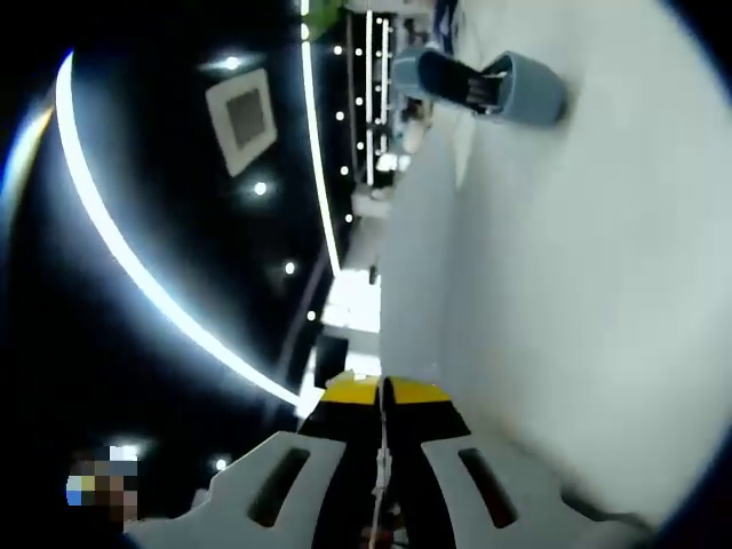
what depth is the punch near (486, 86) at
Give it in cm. Depth: 7.8 centimetres.
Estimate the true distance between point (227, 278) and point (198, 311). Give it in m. Estimated: 0.603 metres.
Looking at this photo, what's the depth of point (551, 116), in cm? 6.1 centimetres, roughly.
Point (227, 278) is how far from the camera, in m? I'd say 2.562 metres.
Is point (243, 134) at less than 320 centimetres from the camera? Yes.
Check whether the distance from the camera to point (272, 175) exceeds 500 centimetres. No.
